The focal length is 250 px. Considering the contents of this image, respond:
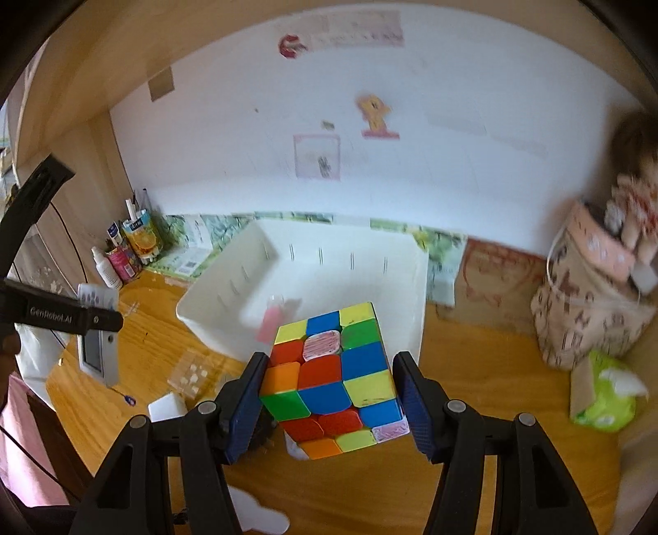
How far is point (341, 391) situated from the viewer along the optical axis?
0.09 meters

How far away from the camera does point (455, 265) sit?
376 millimetres

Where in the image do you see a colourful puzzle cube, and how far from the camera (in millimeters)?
[335,375], 95 millimeters

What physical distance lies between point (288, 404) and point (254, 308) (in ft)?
1.05

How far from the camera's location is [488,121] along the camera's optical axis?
0.704 feet

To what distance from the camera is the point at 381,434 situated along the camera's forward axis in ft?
0.34

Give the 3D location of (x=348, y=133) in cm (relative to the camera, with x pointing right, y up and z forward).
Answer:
(2.0, 20.8, 29.1)

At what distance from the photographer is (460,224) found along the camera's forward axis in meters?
0.33

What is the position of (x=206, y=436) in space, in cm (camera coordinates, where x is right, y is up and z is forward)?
(-3.8, -4.4, 6.0)

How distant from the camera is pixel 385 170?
0.31 meters

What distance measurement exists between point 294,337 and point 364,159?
11.07 inches

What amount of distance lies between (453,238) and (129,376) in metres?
0.56

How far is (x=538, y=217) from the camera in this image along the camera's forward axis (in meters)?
0.27

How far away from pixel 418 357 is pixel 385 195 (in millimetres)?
228

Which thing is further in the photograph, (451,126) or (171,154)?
(171,154)

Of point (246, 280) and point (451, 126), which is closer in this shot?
point (451, 126)

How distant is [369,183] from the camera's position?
0.33m

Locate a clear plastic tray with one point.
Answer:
[191, 373]

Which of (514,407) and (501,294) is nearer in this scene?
(514,407)

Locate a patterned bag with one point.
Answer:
(588,305)

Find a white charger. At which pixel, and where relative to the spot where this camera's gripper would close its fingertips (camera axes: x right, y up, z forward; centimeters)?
(167, 405), offset (-21.0, -10.8, 11.7)
